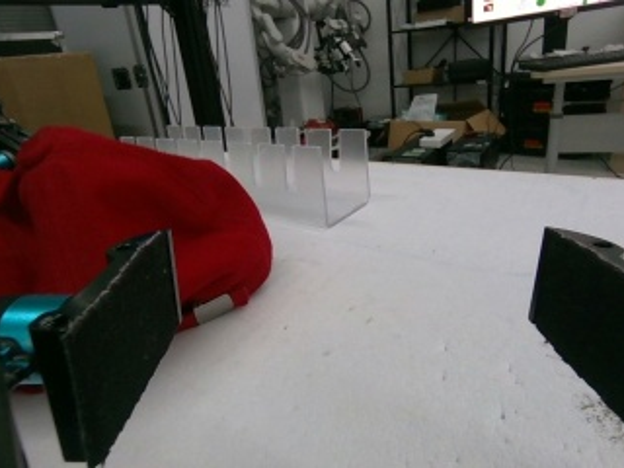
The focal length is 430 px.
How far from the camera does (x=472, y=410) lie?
16.4cm

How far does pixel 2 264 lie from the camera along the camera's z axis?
0.644ft

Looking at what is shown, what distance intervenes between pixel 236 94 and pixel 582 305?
247.8cm

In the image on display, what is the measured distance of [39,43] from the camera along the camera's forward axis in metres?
1.818

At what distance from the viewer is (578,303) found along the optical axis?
8.6cm

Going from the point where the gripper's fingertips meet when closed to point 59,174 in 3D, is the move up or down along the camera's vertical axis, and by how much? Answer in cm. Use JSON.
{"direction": "up", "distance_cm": 3.3}

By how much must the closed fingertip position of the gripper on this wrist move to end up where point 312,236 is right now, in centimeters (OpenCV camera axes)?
(-0.7, -0.4, 22.0)

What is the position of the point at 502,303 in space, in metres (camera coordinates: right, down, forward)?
(0.101, 0.037, 0.225)

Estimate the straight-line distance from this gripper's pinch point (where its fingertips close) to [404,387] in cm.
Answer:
9.5

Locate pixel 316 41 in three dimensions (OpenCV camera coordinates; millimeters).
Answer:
(37, -1407, 3094)

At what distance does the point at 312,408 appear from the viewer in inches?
6.87

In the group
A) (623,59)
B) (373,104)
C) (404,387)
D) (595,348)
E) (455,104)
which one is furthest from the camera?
(373,104)

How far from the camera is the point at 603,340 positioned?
0.262 ft

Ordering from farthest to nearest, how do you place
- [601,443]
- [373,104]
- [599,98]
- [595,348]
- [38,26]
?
1. [373,104]
2. [599,98]
3. [38,26]
4. [601,443]
5. [595,348]

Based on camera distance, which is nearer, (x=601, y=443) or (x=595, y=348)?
(x=595, y=348)

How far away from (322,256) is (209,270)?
100 mm

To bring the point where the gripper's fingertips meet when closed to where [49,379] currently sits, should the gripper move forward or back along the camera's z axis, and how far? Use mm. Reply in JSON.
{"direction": "back", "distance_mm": 52}

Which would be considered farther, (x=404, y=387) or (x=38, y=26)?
(x=38, y=26)

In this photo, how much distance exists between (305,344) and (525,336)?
10.5 centimetres

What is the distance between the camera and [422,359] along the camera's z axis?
0.194 m

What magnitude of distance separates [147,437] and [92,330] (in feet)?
0.422

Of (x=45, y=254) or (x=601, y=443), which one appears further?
(x=45, y=254)

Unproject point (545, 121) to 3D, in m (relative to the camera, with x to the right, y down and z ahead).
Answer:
(1.381, -0.665, 2.504)

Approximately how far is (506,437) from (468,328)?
6.4cm

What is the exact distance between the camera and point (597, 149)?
1.658 m

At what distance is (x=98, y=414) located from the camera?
0.067 m
